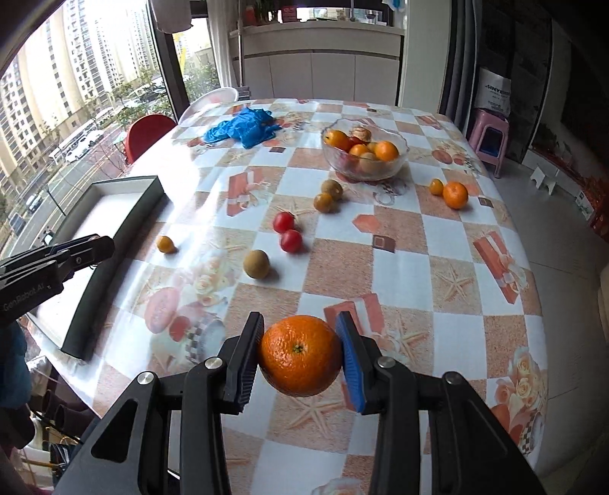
Need to know if the spot at pixel (179, 190) is further from the camera than the spot at pixel (305, 98). True or false? -> False
Need to know if the spot at pixel (179, 202) is further from the camera than the spot at pixel (396, 230). True or false? -> True
Need to know if the spot at pixel (365, 150) is further from the camera than the spot at pixel (416, 149). True or false? -> False
Distance, the spot at pixel (305, 98) to the spot at pixel (396, 230) in cm? Number only. -> 157.6
